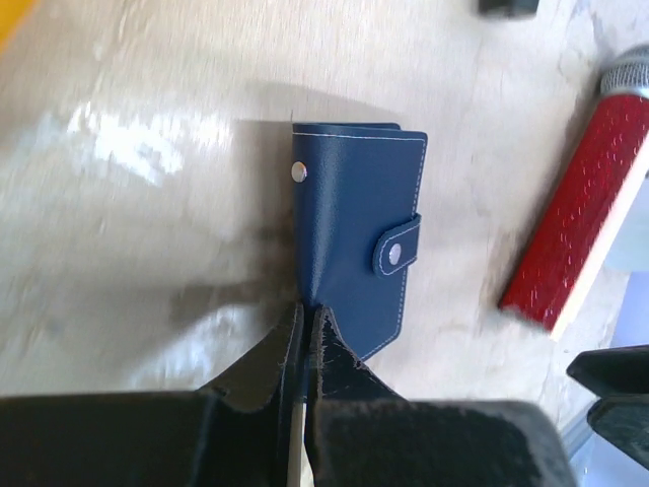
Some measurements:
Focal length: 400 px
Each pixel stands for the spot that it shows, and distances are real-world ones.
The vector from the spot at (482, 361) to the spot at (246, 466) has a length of 297 mm.
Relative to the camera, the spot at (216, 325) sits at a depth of 153 mm.
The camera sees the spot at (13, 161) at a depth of 103 mm.
